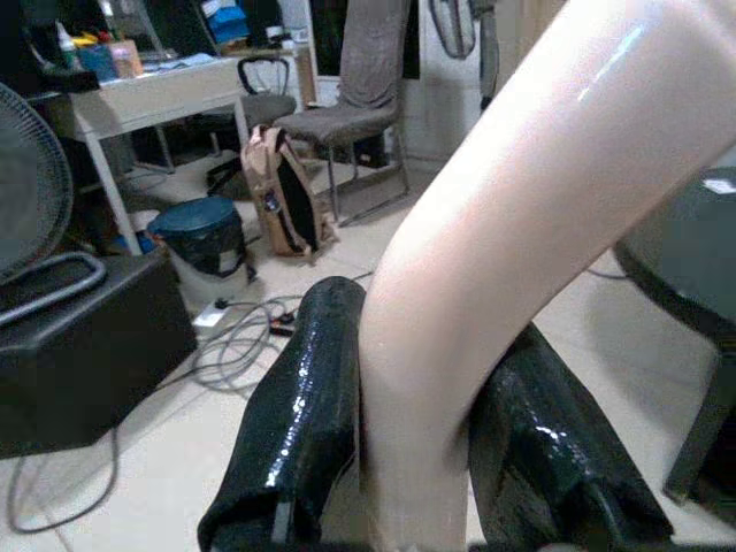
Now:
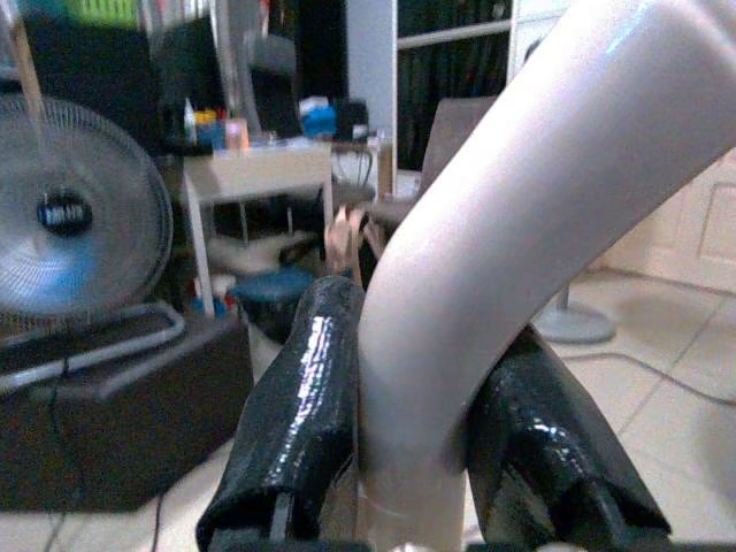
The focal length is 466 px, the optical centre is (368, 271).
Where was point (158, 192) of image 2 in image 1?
[45, 141]
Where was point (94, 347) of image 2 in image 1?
[15, 304]
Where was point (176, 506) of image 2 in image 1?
[130, 434]
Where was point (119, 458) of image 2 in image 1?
[65, 401]
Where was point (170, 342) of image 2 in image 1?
[95, 288]
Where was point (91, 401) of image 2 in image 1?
[22, 357]
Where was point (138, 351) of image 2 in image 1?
[62, 302]
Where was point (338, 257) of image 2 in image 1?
[258, 178]
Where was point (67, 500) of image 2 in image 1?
[24, 444]
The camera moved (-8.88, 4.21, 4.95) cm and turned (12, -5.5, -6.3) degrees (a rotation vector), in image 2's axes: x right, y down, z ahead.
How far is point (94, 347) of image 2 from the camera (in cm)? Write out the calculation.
In image 1: (15, 304)
Lens distortion: small
Corrected for the turn = (15, 304) rotated by (-12, 5.5, 6.3) degrees = (66, 364)
Parallax in x = 66 - 94 = -28 px
Pixels from centre = 66 - 368 = -302 px
Depth = (focal length * move right - pixels from centre * move ahead) / parallax = (466 * (-8.88) - (-302) * 4.95) / (-28) = (-4138.08 - (-1494.9)) / (-28) = -2643.18 / (-28) = 94.4 cm
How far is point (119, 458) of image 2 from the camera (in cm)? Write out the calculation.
In image 1: (65, 401)
Lens distortion: small
Corrected for the turn = (65, 401) rotated by (-12, 5.5, 6.3) degrees = (88, 469)
Parallax in x = 88 - 119 = -31 px
Pixels from centre = 88 - 368 = -280 px
Depth = (focal length * move right - pixels from centre * move ahead) / parallax = (466 * (-8.88) - (-280) * 4.95) / (-31) = (-4138.08 - (-1386)) / (-31) = -2752.08 / (-31) = 88.8 cm
